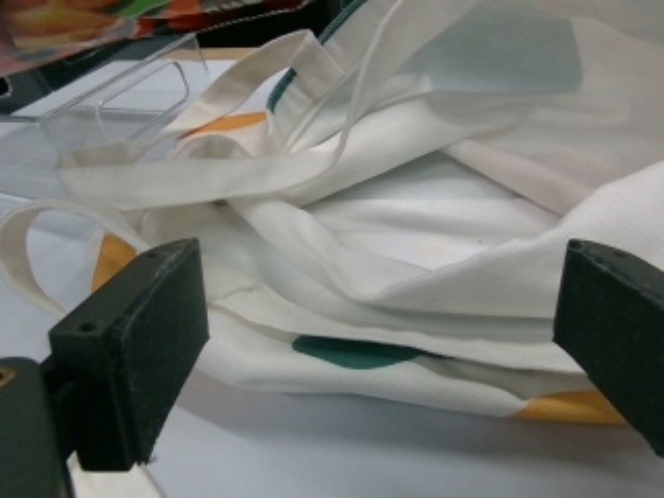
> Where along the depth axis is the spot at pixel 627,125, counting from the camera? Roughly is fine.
25cm.
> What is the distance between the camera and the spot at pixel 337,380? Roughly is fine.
16cm.
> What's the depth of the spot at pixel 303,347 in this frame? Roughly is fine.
17cm.
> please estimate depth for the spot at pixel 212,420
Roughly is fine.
19cm.
